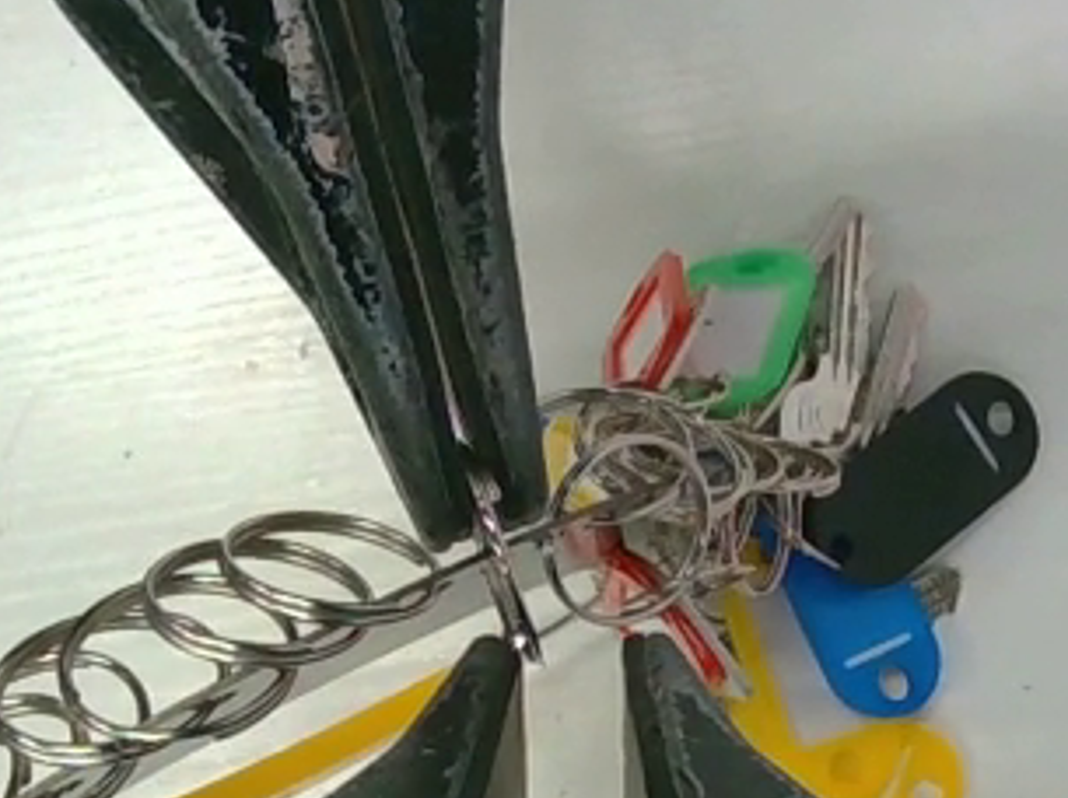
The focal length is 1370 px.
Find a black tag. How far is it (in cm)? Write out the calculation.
Pixel: (954, 456)
Opposite edges: (831, 559), (1023, 395)
Span in the image = sqrt((1023 - 831)**2 + (559 - 395)**2) = 253 px
True span ~ 4.5 cm
Depth = focal length * true span / span in the image = 1370 * 4.5 / 253 = 24.4 cm
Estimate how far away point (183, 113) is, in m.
0.143
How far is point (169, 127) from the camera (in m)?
0.147
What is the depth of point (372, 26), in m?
0.106
